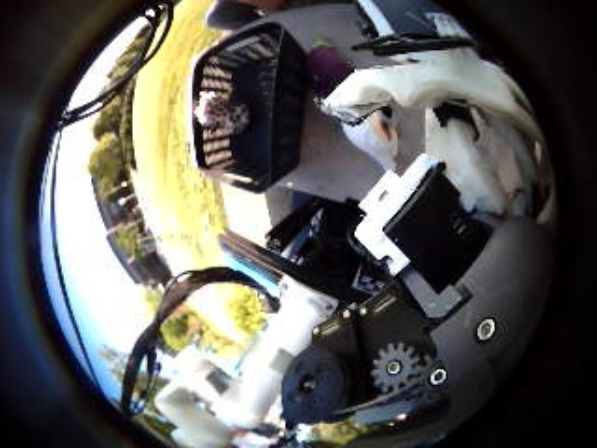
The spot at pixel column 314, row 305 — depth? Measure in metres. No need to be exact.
Approximately 0.28 m.
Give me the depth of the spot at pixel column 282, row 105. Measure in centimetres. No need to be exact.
Maybe 21 cm.
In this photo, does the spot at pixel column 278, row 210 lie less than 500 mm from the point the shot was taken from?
No.
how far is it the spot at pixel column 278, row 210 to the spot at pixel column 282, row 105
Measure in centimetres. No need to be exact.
About 101 cm, straight-line.
